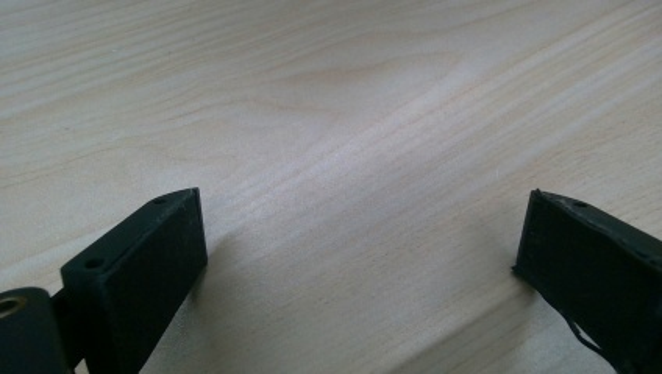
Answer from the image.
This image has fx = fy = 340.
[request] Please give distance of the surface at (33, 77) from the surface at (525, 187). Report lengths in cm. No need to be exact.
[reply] 19cm.
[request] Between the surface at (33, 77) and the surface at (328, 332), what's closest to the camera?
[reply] The surface at (328, 332).
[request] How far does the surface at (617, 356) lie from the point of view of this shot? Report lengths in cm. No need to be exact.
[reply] 6cm.
